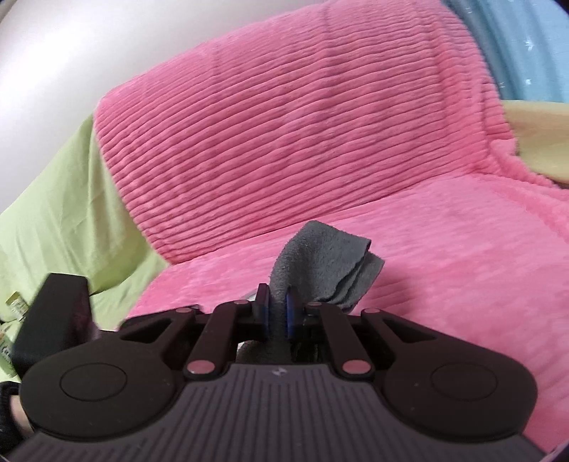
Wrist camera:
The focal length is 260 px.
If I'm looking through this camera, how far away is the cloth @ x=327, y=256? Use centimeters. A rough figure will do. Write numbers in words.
seventeen centimetres

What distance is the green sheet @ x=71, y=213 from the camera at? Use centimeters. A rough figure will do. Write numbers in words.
fifty-seven centimetres

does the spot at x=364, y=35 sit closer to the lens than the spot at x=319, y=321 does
no

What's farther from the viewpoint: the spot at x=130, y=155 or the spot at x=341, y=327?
the spot at x=130, y=155

